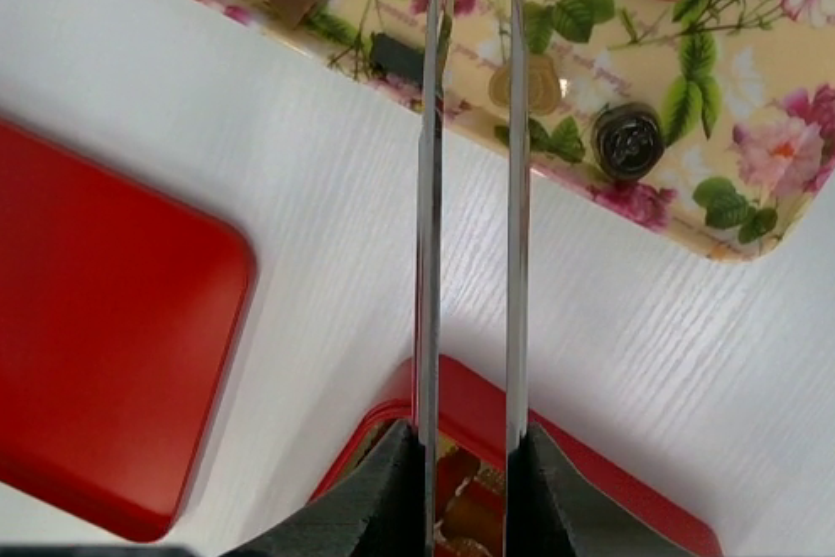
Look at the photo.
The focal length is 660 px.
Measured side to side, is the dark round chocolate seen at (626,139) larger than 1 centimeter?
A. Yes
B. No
A.
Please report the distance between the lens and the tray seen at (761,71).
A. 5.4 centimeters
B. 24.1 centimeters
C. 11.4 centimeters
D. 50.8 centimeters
B.
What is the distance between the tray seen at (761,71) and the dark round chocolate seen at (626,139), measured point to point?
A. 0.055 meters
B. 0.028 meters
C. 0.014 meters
A.
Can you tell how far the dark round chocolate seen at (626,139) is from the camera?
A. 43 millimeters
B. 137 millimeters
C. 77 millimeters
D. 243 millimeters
D.
